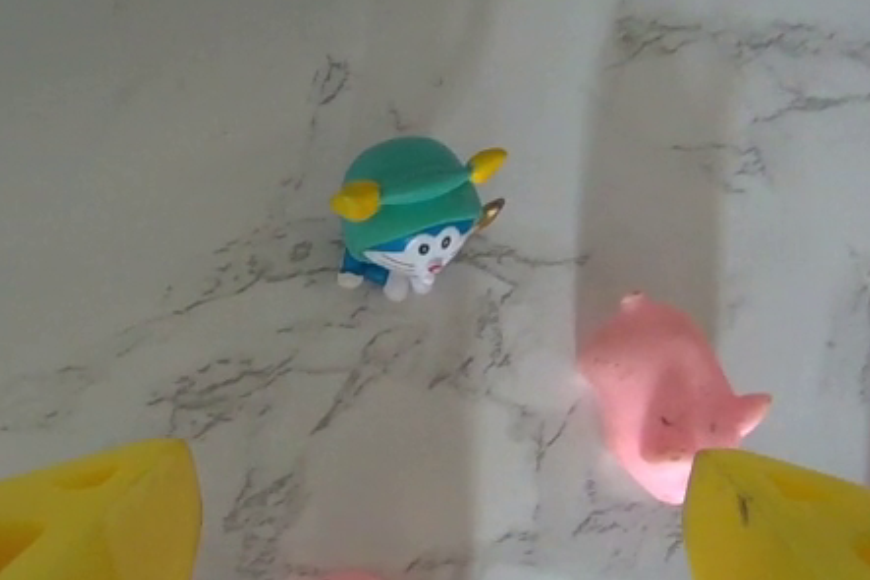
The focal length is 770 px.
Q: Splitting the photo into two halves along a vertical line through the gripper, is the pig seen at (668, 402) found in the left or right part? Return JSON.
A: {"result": "right"}
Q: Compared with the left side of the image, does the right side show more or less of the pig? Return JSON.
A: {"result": "more"}
